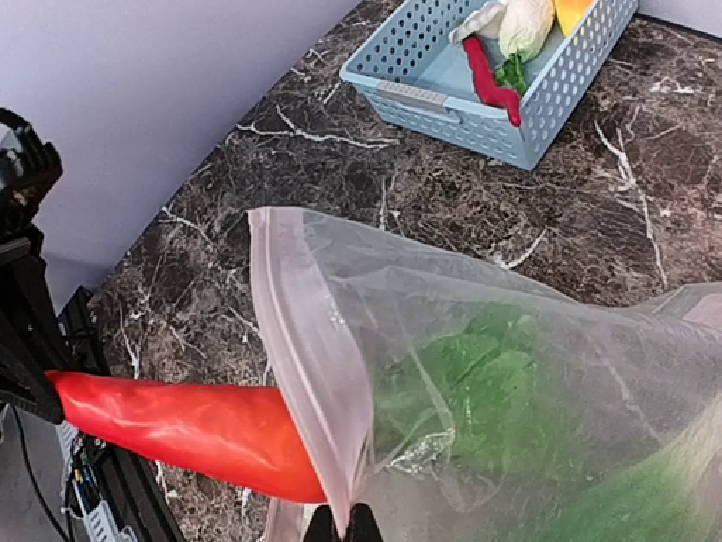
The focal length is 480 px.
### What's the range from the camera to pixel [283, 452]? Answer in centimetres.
16.1 cm.

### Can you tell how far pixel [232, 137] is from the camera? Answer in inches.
25.7 in.

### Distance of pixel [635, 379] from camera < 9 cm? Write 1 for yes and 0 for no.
0

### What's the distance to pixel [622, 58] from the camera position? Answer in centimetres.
40.5 cm.

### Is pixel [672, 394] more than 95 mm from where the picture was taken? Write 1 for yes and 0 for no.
1

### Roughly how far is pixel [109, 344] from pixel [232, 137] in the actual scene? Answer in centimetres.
33.4 cm.

